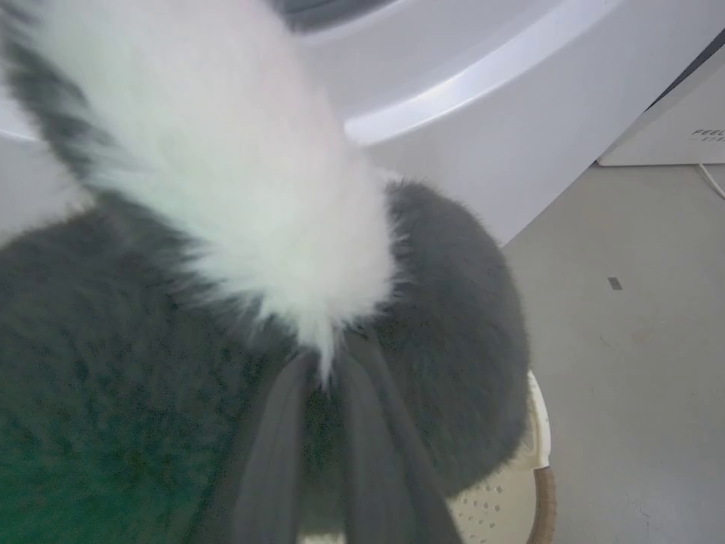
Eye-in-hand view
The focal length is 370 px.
(1) Estimate depth: the point at [532, 43].
(A) 47.6 centimetres (B) 22.2 centimetres
Solution: (B) 22.2 centimetres
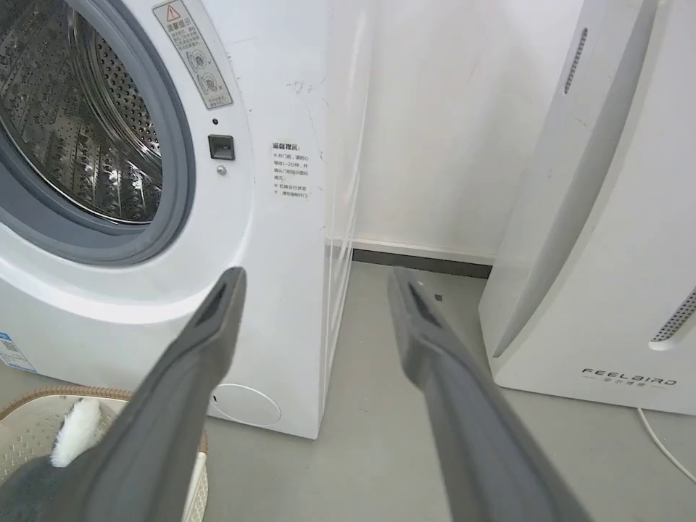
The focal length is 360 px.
(2) Estimate depth: the point at [162, 377].
(A) 18.2 centimetres (B) 11.3 centimetres (C) 7.0 centimetres (D) 29.4 centimetres
Solution: (C) 7.0 centimetres
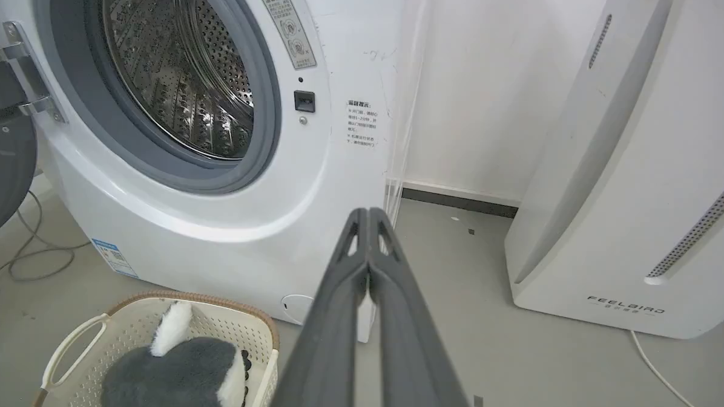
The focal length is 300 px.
(3) Estimate depth: the point at [562, 285].
(A) 58.9 centimetres (B) 41.6 centimetres
Solution: (A) 58.9 centimetres
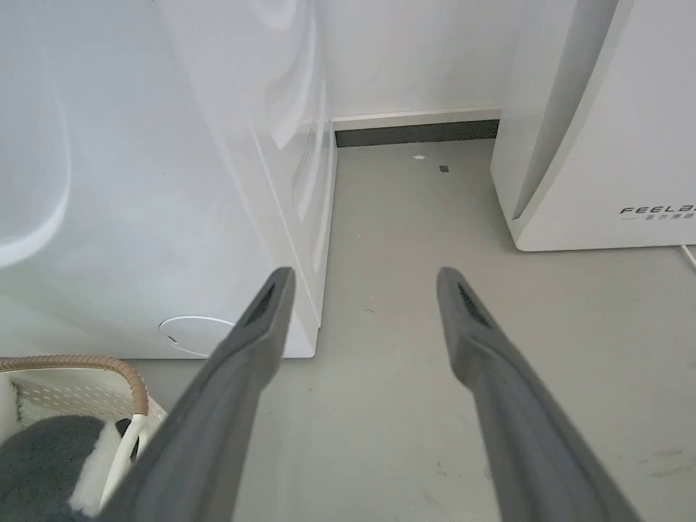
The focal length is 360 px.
(4) Estimate depth: the point at [548, 259].
(A) 30.6 centimetres (B) 16.8 centimetres (C) 55.7 centimetres
Solution: (C) 55.7 centimetres
